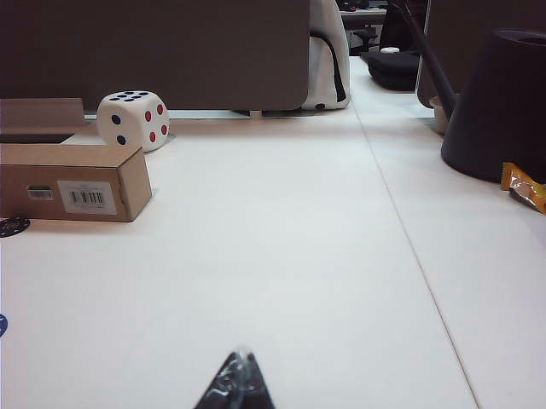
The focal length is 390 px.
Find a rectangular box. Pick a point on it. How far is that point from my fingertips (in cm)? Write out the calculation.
Where the fingertips would meet: at (241, 354), depth ≈ 9.6 cm
Rectangular box: at (65, 182), depth ≈ 42.1 cm
Ahead = object depth − fingertip depth = 42.1 − 9.6 = 32.5 cm
Right of the fingertips ≈ -22.1 cm
Down from the fingertips ≈ -5.9 cm
Distance = √(ahead² + right² + down²) = √(32.5² + (-22.1)² + (-5.9)²) = 39.7 cm
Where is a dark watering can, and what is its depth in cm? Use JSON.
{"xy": [497, 118], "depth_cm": 47.9}
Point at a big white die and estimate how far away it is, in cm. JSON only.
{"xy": [131, 117], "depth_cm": 58.0}
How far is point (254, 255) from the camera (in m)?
0.379
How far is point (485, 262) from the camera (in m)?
0.363
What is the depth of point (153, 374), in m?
0.264
